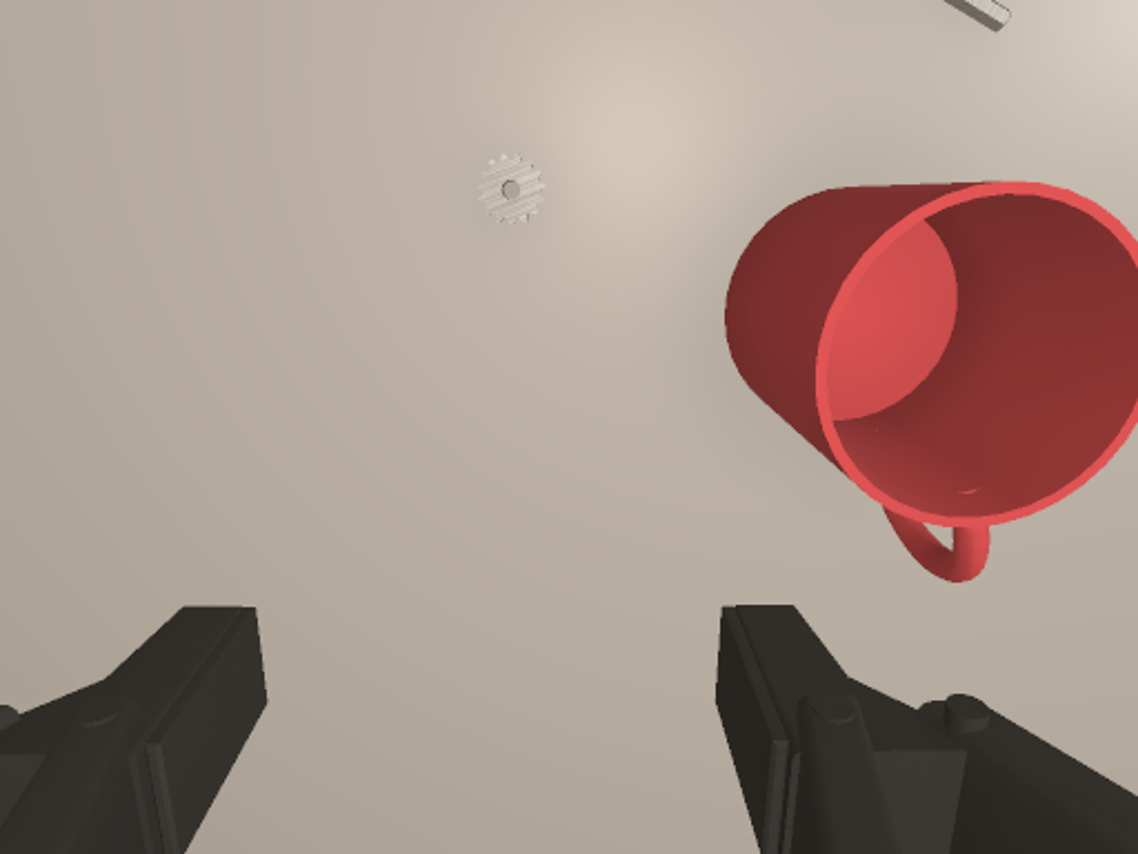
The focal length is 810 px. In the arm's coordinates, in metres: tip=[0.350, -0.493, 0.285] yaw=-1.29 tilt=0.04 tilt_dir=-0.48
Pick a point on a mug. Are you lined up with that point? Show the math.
Mug: pixel (945, 348)
Going straight down, the gripper lands at: (518, 373)
Error right in the image ~ 0.163 m
Error up in the image ~ 0.011 m
Image right, in the arm's axes = (cos(yaw), sin(yaw)) = (cos(-1.29), sin(-1.29)) = (0.277, -0.961)
Image up, in the arm's axes = (-sin(yaw), cos(yaw)) = (0.961, 0.277)
Move = error right * image right + error up * image up = 0.163 * (0.277, -0.961) + 0.011 * (0.961, 0.277) = (0.056, -0.154) m
Goal = tip + move = (0.350, -0.493) + (0.056, -0.154) = (0.406, -0.647) m
Length of the move = sqrt(0.056**2 + (-0.154)**2) = 0.164 m
Lined up (within 0.02 m)? 0.164 >= 0.02, so no
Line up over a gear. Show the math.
Gear: pixel (501, 179)
Going straight down, the gripper lands at: (518, 373)
Error right in the image ~ -0.005 m
Error up in the image ~ 0.072 m
Image right, in the arm's axes = (cos(yaw), sin(yaw)) = (cos(-1.29), sin(-1.29)) = (0.277, -0.961)
Image up, in the arm's axes = (-sin(yaw), cos(yaw)) = (0.961, 0.277)
Move = error right * image right + error up * image up = -0.005 * (0.277, -0.961) + 0.072 * (0.961, 0.277) = (0.068, 0.025) m
Goal = tip + move = (0.350, -0.493) + (0.068, 0.025) = (0.418, -0.468) m
Length of the move = sqrt(0.068**2 + 0.025**2) = 0.072 m
Lined up before moving (within 0.02 m)? 0.072 >= 0.02, so no
